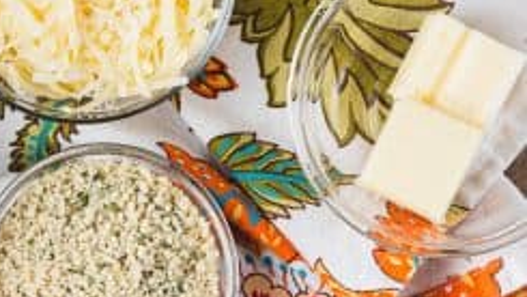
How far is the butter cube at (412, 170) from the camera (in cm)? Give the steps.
Edges: (443, 111), (398, 207)
True size ≈ 3.9 cm
Size in the image = √((443 − 398)² + (207 − 111)²) = 106 px
Focal length ≈ 2420 px
Distance = focal length × true size / size in the image = 2420 × 3.9 / 106 = 89.0 cm
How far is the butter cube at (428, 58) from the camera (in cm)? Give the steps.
Edges: (449, 14), (408, 99)
True size ≈ 3.5 cm
Size in the image = √((449 − 408)² + (99 − 14)²) = 94 px
Distance = focal length × true size / size in the image = 2420 × 3.5 / 94 = 90.1 cm
